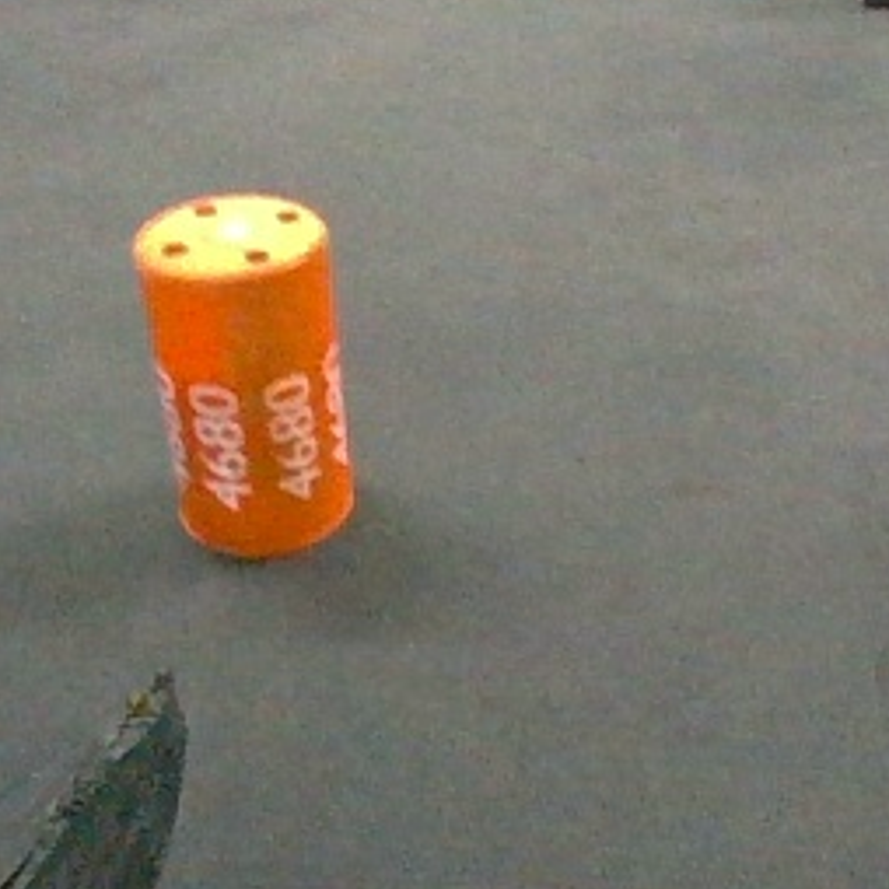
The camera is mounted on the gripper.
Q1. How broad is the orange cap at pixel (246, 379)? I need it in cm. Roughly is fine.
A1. 4 centimeters

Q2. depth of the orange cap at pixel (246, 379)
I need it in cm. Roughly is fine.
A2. 33 centimeters

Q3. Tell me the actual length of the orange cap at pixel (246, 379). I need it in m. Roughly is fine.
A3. 0.09 meters

